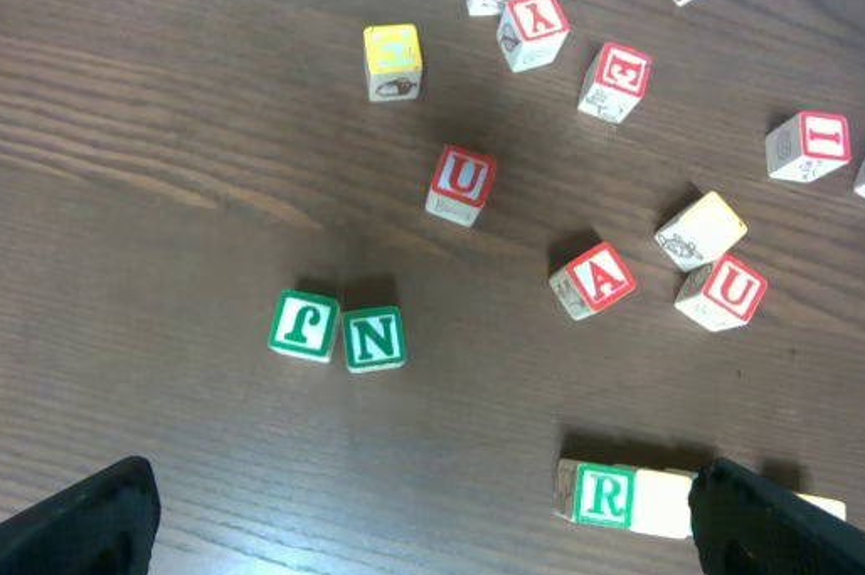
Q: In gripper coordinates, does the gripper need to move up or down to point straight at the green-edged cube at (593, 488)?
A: down
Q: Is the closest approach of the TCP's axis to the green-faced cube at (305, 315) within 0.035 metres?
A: nope
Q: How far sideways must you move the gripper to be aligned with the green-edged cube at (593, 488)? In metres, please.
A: 0.09 metres to the right
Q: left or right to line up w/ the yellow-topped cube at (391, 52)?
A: left
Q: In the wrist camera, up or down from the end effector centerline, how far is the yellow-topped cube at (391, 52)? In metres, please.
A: 0.06 metres up
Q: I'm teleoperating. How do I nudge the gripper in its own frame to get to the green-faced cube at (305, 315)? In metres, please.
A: 0.06 metres to the left / 0.06 metres down / 0.17 metres forward
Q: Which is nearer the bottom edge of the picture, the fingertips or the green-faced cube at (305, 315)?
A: the fingertips
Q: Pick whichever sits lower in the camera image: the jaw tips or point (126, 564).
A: point (126, 564)
